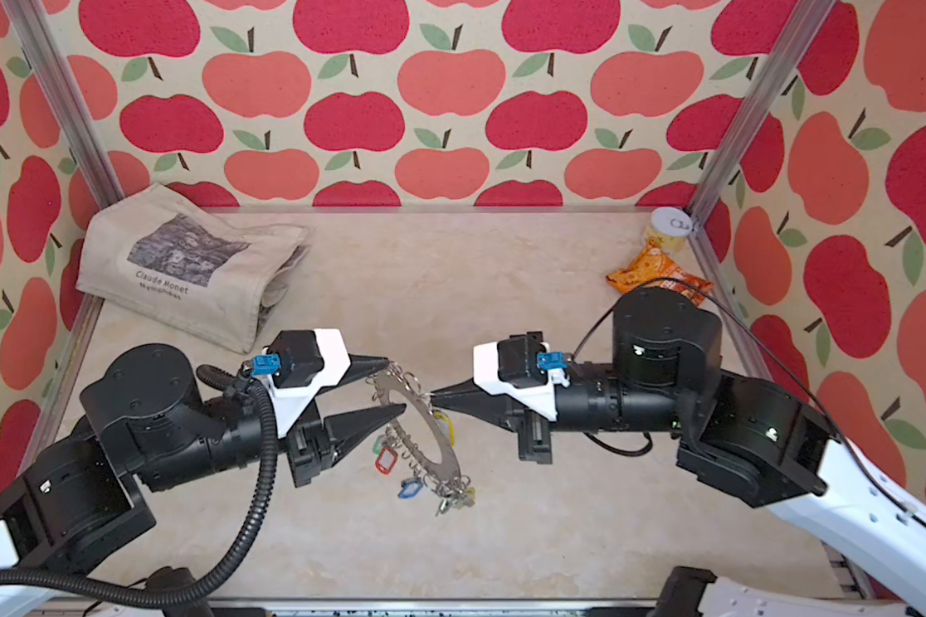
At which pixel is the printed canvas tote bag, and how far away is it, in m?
(160, 255), 1.061 m
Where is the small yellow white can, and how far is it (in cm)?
(669, 224), 113.7 cm
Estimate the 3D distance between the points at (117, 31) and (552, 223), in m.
0.87
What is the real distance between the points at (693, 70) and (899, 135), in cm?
32.6
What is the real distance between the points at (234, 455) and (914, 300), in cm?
84.9
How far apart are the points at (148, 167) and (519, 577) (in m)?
0.98
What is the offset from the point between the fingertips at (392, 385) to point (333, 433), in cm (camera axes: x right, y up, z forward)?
-4.6, -2.4, -6.3
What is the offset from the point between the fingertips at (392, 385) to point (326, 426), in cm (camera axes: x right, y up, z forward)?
-5.1, -1.9, -6.2
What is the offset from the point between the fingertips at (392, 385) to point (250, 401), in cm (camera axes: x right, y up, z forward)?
-11.1, -0.3, -4.9
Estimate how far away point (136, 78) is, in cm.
105.8
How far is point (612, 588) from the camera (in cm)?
78.9
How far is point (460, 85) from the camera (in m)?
1.07
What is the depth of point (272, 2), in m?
0.96
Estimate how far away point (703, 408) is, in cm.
45.7
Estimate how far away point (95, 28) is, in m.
0.99
